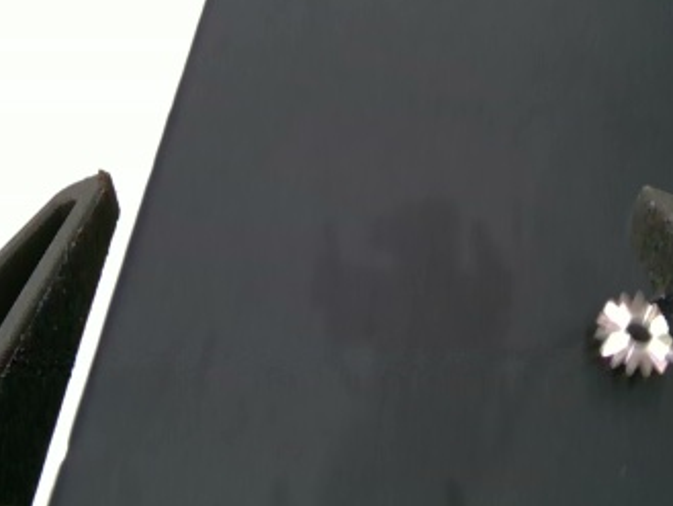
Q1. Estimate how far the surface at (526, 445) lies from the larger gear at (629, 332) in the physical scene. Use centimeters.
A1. That's roughly 9.7 centimeters.

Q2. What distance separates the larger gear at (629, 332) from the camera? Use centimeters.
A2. Roughly 42.8 centimeters from the viewpoint.

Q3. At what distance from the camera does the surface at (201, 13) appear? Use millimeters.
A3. About 587 millimeters.

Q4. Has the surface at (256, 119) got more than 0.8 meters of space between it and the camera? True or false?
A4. false

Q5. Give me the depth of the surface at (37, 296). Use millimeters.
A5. Depth: 91 millimeters.

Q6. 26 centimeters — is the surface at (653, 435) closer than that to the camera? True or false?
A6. false

